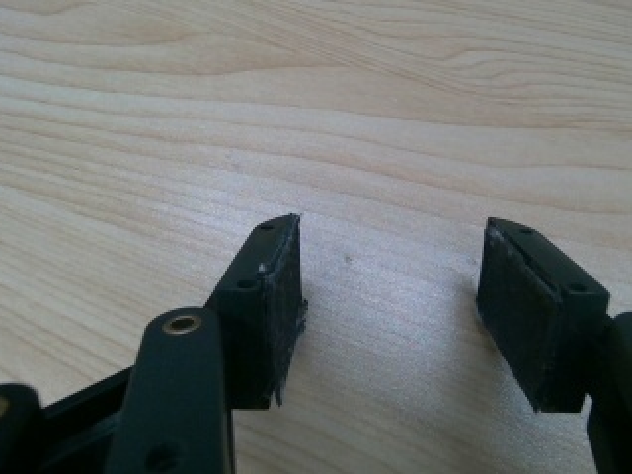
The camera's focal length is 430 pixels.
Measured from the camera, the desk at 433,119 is 140 mm away.
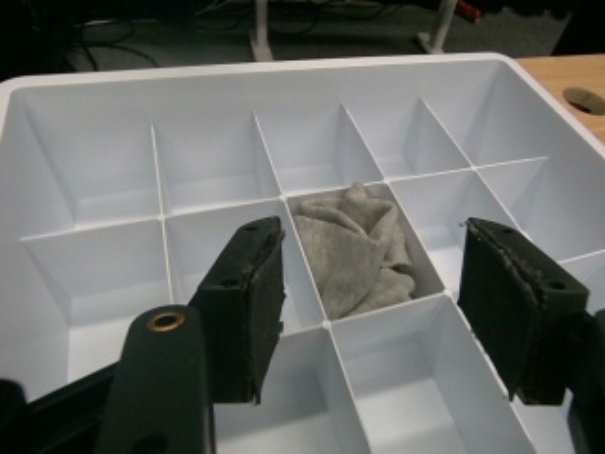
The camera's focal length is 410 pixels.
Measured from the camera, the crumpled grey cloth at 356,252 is 233 mm away.
